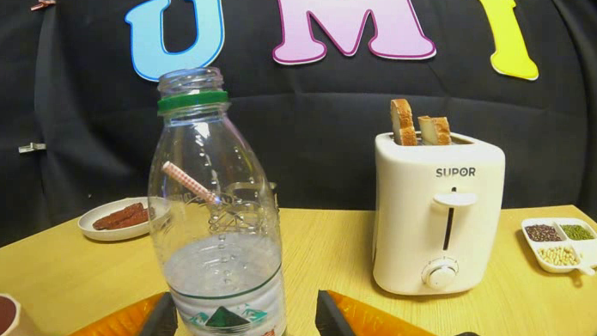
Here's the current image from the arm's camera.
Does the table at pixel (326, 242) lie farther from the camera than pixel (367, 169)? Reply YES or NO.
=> NO
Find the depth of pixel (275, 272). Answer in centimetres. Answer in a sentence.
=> It's 11.1 cm away.
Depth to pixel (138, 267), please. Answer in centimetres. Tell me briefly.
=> Around 31.6 cm.
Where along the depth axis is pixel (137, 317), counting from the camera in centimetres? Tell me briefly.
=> 9.5 cm or so.
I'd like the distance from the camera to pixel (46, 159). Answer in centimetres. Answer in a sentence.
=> Its depth is about 68.3 cm.
